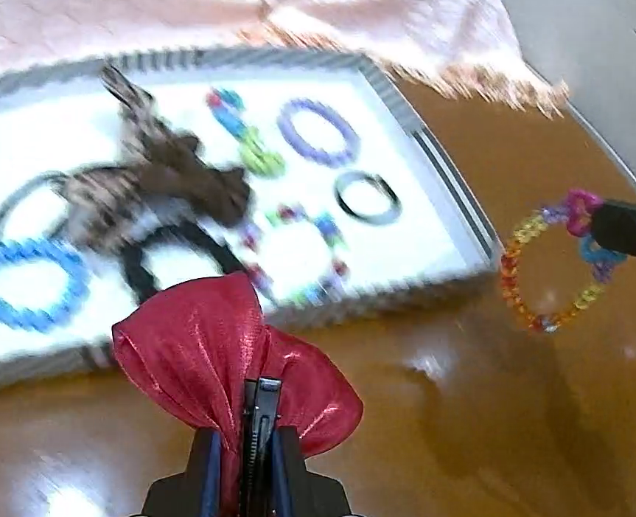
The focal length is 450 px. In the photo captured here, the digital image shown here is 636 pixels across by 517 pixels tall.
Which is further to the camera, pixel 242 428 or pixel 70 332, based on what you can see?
pixel 70 332

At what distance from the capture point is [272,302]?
0.249m

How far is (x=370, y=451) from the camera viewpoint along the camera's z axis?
218 mm

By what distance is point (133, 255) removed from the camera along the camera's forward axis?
0.748 ft

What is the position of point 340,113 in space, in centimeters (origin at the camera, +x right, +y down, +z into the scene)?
(2.1, -12.1, 36.7)

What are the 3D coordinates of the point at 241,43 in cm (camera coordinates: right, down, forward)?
(-6.6, -21.0, 40.1)

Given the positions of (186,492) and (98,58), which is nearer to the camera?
(186,492)

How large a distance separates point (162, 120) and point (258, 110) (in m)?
0.077

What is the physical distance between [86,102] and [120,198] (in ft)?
0.466

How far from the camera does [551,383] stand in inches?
10.96

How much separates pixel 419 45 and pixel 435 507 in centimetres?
43.7

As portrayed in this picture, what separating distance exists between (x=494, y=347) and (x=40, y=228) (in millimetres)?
296

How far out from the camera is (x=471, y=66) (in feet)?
1.573

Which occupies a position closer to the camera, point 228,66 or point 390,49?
point 228,66

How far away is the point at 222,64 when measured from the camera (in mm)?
336

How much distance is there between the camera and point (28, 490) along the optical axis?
0.158m

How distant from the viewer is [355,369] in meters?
0.243

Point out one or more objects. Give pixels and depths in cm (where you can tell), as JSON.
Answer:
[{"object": "red satin pouch", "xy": [225, 345], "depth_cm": 12.2}, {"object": "rainbow bead bracelet", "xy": [547, 265]}]
